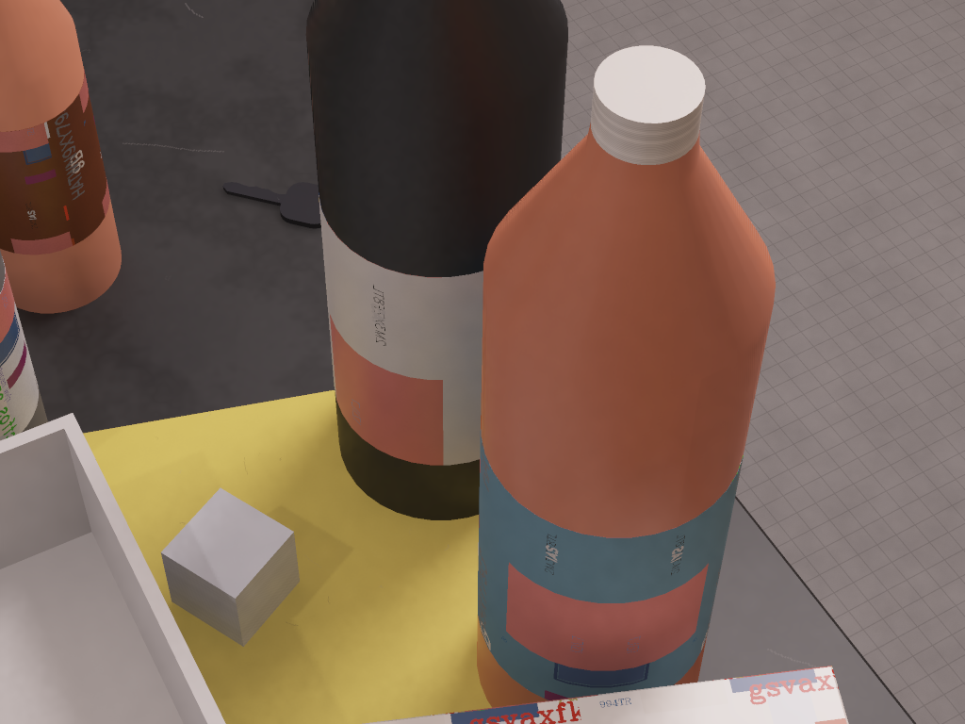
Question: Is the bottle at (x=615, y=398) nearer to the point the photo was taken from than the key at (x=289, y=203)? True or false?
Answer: true

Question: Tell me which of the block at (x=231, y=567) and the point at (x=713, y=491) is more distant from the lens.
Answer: The more distant is the block at (x=231, y=567).

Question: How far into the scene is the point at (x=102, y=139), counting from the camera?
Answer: 37.1 inches or so.

